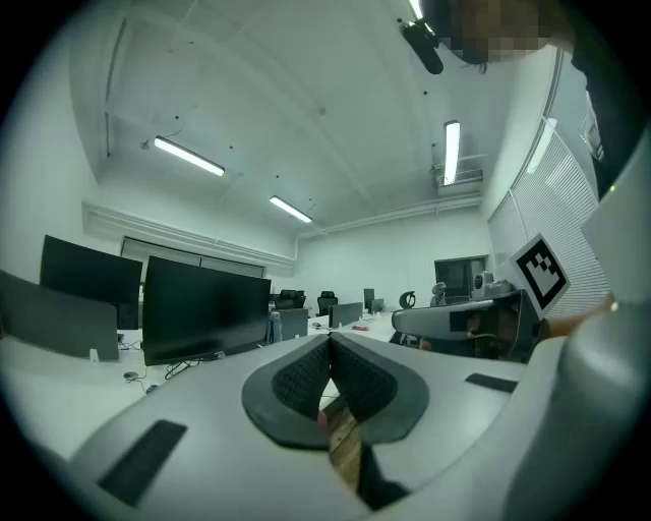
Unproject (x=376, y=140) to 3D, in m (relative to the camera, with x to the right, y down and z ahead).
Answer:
(0.855, -2.022, 2.183)

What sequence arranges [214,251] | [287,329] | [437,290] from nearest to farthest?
1. [287,329]
2. [437,290]
3. [214,251]

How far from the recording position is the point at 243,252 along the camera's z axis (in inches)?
141.79

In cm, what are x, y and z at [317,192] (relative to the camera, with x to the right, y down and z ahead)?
(-21.7, -160.3, 354.7)

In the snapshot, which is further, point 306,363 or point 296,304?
point 296,304

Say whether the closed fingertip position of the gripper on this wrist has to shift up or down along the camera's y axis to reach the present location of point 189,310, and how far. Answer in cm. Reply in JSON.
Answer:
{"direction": "down", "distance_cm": 13.8}

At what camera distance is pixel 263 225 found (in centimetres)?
407.7

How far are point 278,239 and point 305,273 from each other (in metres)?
1.307

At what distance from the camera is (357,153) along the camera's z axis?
8.088 ft

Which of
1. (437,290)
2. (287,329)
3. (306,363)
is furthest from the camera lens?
(437,290)

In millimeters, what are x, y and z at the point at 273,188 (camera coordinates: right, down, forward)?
(-1261, -1650, 3320)

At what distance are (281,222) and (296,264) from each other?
4.600 feet

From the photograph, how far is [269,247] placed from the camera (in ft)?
13.710

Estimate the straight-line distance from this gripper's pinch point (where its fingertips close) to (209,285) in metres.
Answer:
0.637

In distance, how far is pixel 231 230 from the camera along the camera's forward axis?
10.841 feet

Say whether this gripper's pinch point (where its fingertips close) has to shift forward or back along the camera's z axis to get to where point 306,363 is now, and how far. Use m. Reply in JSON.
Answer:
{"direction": "back", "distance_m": 0.032}

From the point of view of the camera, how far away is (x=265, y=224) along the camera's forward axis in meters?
4.141

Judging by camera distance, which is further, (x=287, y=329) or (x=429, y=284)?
(x=429, y=284)

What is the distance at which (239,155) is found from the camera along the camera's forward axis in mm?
2313

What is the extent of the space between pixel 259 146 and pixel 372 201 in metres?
2.871

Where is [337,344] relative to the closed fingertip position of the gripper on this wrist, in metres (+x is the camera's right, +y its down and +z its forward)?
(-0.001, 0.003, -0.017)

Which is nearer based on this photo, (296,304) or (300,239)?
(296,304)

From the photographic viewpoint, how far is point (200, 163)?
171.4cm

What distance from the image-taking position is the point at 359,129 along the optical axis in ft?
6.590

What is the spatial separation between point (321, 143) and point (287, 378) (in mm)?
2884

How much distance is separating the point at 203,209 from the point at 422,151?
4597 millimetres

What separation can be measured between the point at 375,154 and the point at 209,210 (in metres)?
3.658
